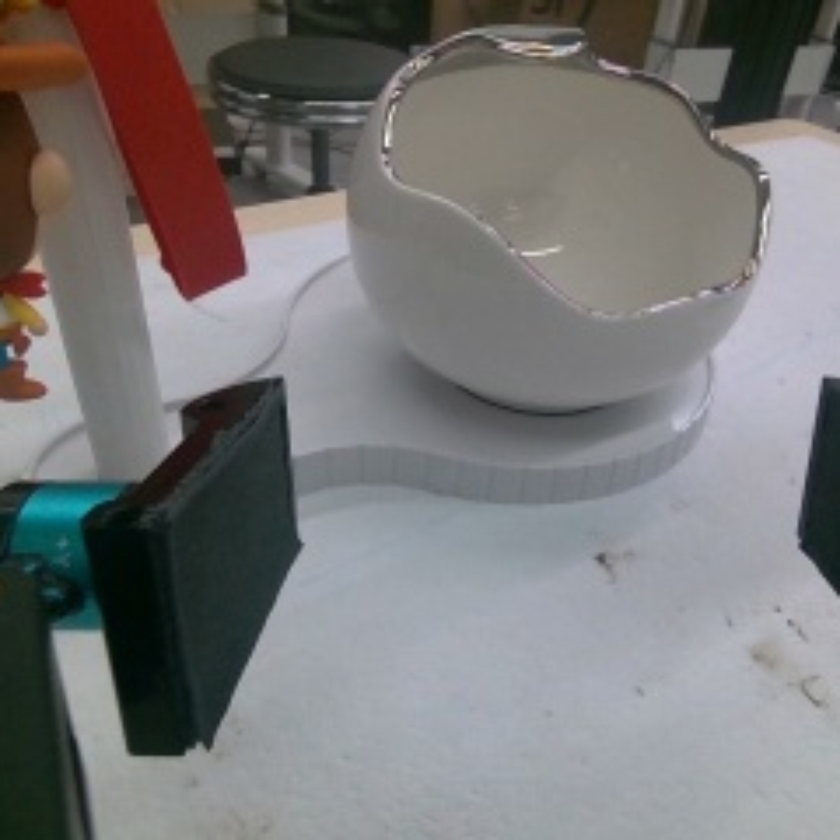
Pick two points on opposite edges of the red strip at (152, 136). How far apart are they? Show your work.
Physical size ≈ 1.6 cm
Endpoints: (124, 149), (201, 116)
Size in pixels = √((201 − 124)² + (149 − 116)²) = 84 px
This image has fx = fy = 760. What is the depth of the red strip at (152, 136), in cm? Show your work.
Distance = focal length × physical size / size in pixels = 760 × 1.6 / 84 = 14.5 cm
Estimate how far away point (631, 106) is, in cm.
27.4
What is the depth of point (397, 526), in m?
0.229
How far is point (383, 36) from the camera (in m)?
2.582
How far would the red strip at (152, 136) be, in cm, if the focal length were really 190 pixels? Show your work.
Distance = focal length × physical size / size in pixels = 190 × 1.6 / 84 = 3.6 cm
